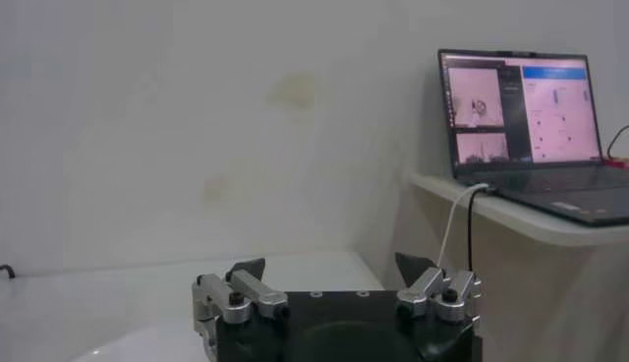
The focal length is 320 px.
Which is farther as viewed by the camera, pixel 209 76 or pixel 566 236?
pixel 209 76

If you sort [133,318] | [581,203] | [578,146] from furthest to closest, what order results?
[578,146]
[133,318]
[581,203]

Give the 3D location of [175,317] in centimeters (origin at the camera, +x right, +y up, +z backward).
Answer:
(-20.3, -18.6, -46.1)

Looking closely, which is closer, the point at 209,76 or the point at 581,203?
the point at 581,203

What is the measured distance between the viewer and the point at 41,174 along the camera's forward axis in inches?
21.72

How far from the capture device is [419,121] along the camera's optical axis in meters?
0.69

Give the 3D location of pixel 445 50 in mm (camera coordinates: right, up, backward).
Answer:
(253, 268, -633)

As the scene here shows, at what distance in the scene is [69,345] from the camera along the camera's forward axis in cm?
40.6

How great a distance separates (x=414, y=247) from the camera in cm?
74.7

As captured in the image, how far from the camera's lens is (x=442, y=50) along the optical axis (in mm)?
632

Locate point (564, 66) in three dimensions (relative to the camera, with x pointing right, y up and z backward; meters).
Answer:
(0.532, 0.259, -0.688)

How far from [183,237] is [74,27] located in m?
0.40

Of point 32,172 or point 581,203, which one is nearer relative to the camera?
point 581,203

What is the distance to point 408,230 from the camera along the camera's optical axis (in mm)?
736

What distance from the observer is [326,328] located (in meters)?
0.14

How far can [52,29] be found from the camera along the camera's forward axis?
1.683ft

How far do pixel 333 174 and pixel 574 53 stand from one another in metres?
0.64

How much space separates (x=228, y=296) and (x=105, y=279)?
0.54 meters

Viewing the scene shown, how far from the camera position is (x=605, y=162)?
67.8cm

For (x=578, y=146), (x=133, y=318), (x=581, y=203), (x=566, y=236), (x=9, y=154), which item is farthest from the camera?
(x=578, y=146)

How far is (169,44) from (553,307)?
3.417 feet

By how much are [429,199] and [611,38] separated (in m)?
0.58

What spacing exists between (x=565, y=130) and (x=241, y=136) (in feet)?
2.19
